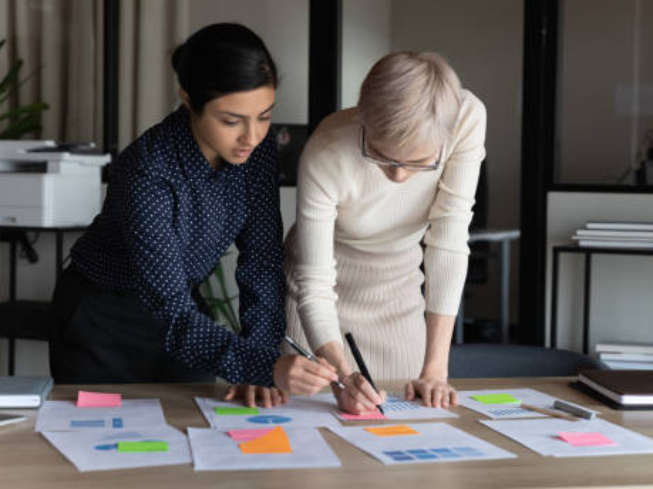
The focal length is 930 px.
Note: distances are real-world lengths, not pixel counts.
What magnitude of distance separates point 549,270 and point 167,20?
2.08 m

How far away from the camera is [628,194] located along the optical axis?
3589 mm

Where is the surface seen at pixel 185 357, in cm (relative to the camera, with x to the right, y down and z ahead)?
(-25, 20, 170)

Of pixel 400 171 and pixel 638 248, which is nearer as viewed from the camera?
pixel 400 171

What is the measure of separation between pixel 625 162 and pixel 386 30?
130cm

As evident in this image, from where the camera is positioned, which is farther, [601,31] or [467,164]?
[601,31]

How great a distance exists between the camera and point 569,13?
3679 millimetres

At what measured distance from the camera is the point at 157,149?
5.78 ft

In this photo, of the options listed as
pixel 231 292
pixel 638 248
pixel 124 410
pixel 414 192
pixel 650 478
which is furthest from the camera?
pixel 231 292

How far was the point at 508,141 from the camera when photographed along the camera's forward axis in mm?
5840

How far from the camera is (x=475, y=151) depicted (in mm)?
1928

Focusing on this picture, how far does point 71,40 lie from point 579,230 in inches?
99.2

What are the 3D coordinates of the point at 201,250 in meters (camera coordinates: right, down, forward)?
(-0.25, 0.01, 1.90)

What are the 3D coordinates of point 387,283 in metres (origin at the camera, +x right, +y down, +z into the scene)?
(0.14, 0.09, 2.20)

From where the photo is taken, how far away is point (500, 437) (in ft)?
4.90

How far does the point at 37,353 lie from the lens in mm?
4265

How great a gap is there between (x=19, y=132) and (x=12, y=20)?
67 cm

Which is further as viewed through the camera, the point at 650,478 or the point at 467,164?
the point at 467,164

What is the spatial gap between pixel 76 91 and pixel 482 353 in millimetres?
2875

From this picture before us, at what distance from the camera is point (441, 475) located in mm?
1291

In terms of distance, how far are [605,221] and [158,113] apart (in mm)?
2055

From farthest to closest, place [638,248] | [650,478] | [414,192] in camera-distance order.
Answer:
1. [638,248]
2. [414,192]
3. [650,478]

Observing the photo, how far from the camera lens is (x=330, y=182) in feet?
6.26
